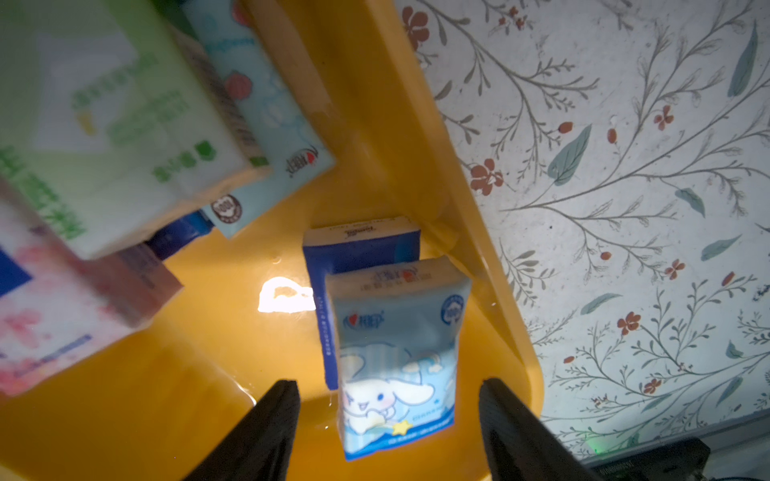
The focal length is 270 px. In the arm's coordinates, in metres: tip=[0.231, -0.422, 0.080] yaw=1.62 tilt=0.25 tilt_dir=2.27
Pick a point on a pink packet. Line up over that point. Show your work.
Pink packet: at (73, 304)
Where the gripper would land: (382, 386)
Gap right in the picture ~ -0.087 m
Gap up in the picture ~ 0.039 m
Picture right, in the arm's axes = (cos(yaw), sin(yaw)) = (cos(1.62), sin(1.62)) = (-0.049, 0.999)
Picture up, in the arm's axes = (-sin(yaw), cos(yaw)) = (-0.999, -0.049)
Move = gap right * picture right + gap up * picture up = -0.087 * (-0.049, 0.999) + 0.039 * (-0.999, -0.049) = (-0.035, -0.089) m
Target = tip + move = (0.231, -0.422) + (-0.035, -0.089) = (0.196, -0.511) m
Distance to move = sqrt((-0.035)**2 + (-0.089)**2) = 0.096 m
Lined up before the move (within 0.02 m)? 0.096 >= 0.02, so no
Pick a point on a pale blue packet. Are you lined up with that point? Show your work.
Pale blue packet: at (399, 304)
Where the gripper would land: (382, 386)
Gap right in the picture ~ 0.006 m
Gap up in the picture ~ 0.031 m
Picture right, in the arm's axes = (cos(yaw), sin(yaw)) = (cos(1.62), sin(1.62)) = (-0.049, 0.999)
Picture up, in the arm's axes = (-sin(yaw), cos(yaw)) = (-0.999, -0.049)
Move = gap right * picture right + gap up * picture up = 0.006 * (-0.049, 0.999) + 0.031 * (-0.999, -0.049) = (-0.031, 0.004) m
Target = tip + move = (0.231, -0.422) + (-0.031, 0.004) = (0.200, -0.418) m
Distance to move = sqrt((-0.031)**2 + 0.004**2) = 0.031 m
Lined up (within 0.02 m)? 0.031 >= 0.02, so no
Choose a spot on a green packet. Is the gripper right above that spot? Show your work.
Green packet: at (126, 141)
Where the gripper would land: (382, 386)
Gap right in the picture ~ -0.060 m
Gap up in the picture ~ 0.080 m
Picture right, in the arm's axes = (cos(yaw), sin(yaw)) = (cos(1.62), sin(1.62)) = (-0.049, 0.999)
Picture up, in the arm's axes = (-sin(yaw), cos(yaw)) = (-0.999, -0.049)
Move = gap right * picture right + gap up * picture up = -0.060 * (-0.049, 0.999) + 0.080 * (-0.999, -0.049) = (-0.077, -0.064) m
Target = tip + move = (0.231, -0.422) + (-0.077, -0.064) = (0.154, -0.486) m
Distance to move = sqrt((-0.077)**2 + (-0.064)**2) = 0.100 m
Lined up (within 0.02 m)? 0.100 >= 0.02, so no
